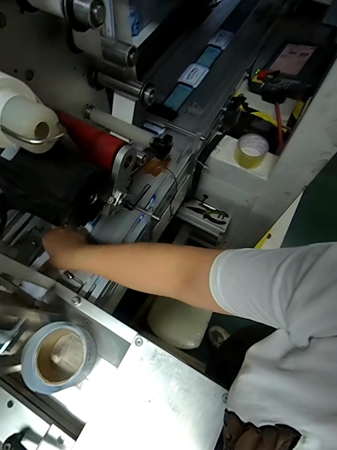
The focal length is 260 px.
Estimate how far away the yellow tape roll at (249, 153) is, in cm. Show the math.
Opposite edges: (251, 133), (251, 169)
Actual size: about 10.4 cm
Size in the image = 169 - 133 = 36 px
Distance = focal length * actual size / size in the image = 260 * 10.4 / 36 = 75.1 cm
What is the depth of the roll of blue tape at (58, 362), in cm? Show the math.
Opposite edges: (20, 358), (96, 358)
Actual size: about 13.2 cm
Size in the image = 96 - 20 = 76 px
Distance = focal length * actual size / size in the image = 260 * 13.2 / 76 = 45.2 cm
